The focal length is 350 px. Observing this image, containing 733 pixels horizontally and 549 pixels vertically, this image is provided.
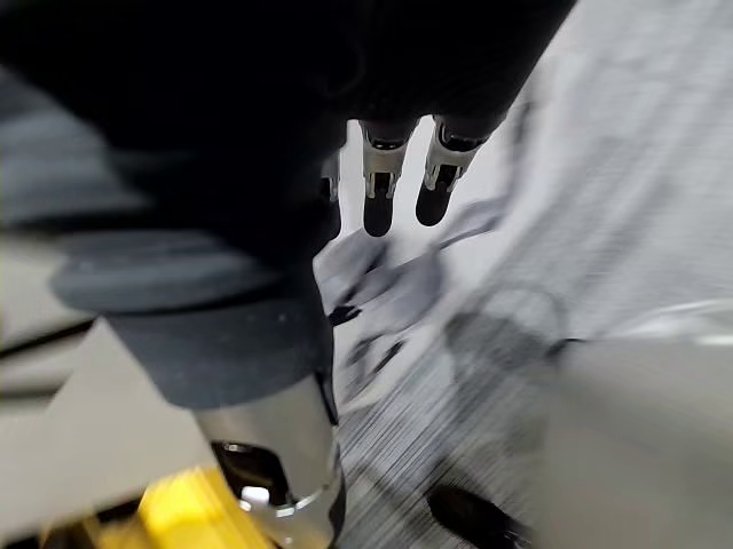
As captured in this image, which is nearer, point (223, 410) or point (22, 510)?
point (223, 410)

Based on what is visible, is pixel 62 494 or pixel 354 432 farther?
pixel 354 432

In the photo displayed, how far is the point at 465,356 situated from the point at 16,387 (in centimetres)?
51.6

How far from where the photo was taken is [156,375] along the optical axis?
2.57 inches

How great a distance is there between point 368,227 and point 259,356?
12.1cm

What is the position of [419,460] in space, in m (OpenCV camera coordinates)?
(0.102, 0.281, 0.559)

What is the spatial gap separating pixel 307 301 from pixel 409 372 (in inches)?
21.18

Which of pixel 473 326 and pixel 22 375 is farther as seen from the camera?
pixel 473 326

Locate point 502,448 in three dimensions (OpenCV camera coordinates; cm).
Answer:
(21.1, 23.4, 49.9)

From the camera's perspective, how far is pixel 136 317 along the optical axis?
0.058 meters

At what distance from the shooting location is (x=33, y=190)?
44 millimetres

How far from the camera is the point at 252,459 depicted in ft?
0.242

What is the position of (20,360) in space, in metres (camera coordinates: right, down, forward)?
(-0.107, 0.023, 0.107)

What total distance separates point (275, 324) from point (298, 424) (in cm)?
2.5

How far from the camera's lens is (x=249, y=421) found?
0.069 meters

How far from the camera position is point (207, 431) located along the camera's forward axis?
7.2 cm

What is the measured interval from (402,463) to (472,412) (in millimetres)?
151

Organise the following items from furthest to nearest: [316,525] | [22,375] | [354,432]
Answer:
[354,432], [22,375], [316,525]

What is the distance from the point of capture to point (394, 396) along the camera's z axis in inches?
23.16

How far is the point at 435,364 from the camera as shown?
559 millimetres

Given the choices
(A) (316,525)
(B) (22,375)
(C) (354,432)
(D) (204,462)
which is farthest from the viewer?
(C) (354,432)

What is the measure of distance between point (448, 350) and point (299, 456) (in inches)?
19.79

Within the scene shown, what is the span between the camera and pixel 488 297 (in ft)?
1.726
